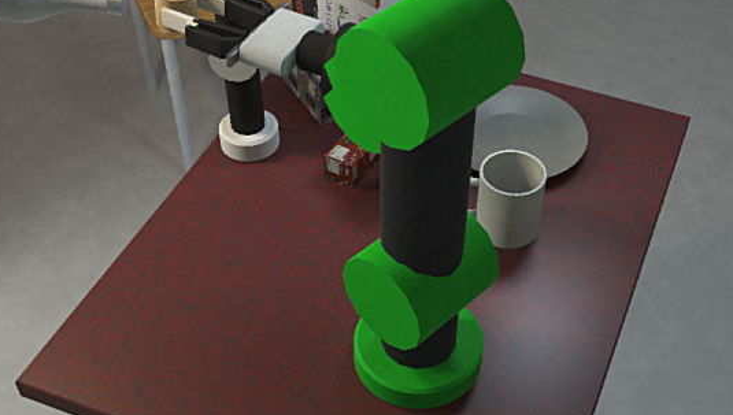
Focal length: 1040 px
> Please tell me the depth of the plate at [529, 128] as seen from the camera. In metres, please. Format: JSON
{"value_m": 1.44}
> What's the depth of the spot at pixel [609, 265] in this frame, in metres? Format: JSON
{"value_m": 1.26}
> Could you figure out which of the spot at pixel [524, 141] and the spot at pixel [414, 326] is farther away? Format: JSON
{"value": "spot at pixel [524, 141]"}
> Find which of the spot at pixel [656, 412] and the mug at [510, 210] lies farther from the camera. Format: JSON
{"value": "spot at pixel [656, 412]"}
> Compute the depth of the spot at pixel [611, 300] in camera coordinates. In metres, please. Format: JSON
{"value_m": 1.22}
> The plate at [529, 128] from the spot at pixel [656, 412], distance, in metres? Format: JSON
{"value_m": 0.98}
